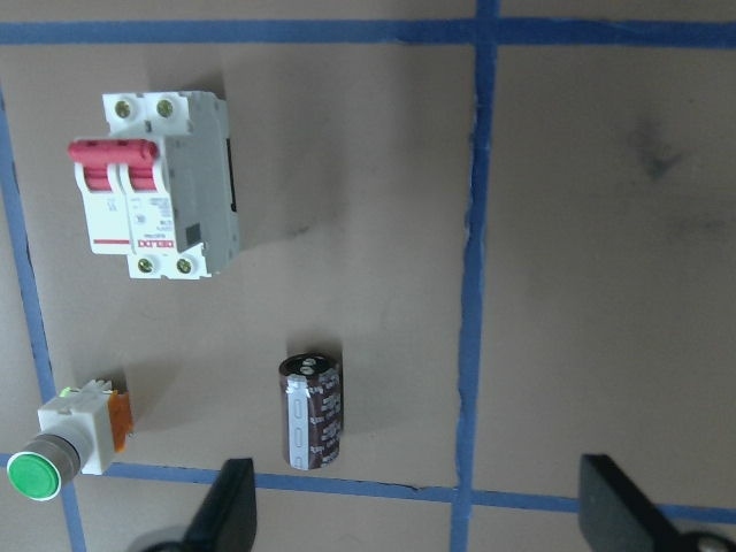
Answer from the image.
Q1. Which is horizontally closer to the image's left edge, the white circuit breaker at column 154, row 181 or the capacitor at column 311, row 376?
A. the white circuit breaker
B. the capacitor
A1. A

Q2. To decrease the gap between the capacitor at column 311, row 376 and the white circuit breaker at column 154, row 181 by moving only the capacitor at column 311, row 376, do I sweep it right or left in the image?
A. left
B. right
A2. A

